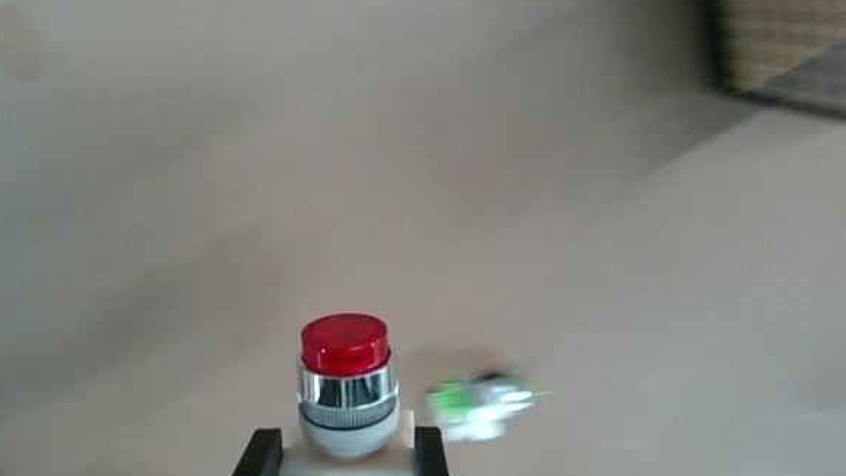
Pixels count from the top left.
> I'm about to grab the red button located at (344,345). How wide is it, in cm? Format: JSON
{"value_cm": 2.2}
